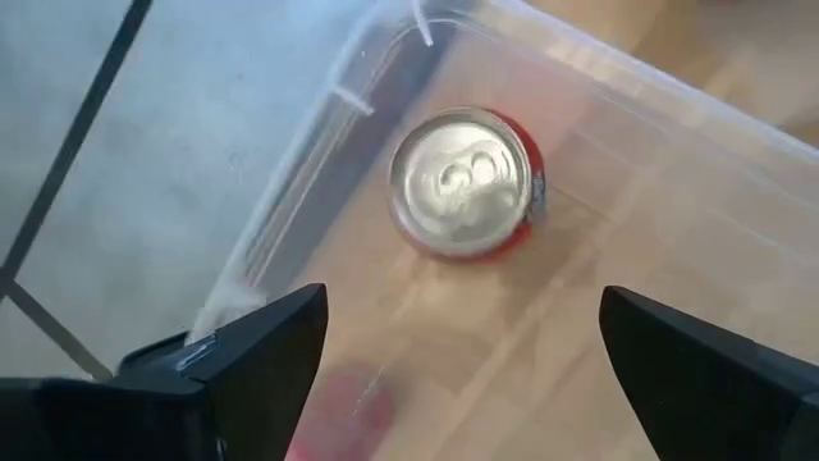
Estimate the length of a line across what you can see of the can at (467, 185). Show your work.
Actual span: about 5.7 cm
Opposite edges: (462, 108), (472, 259)
Span in pixels = sqrt((472 - 462)^2 + (259 - 108)^2) = 151 px
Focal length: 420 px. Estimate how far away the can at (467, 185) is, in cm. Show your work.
Depth = focal length * actual span / span in pixels = 420 * 5.7 / 151 = 15.9 cm
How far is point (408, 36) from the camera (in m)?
0.285
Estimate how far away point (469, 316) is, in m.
0.283
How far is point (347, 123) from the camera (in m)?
0.298
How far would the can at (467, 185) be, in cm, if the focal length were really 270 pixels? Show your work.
Depth = focal length * actual span / span in pixels = 270 * 5.7 / 151 = 10.2 cm
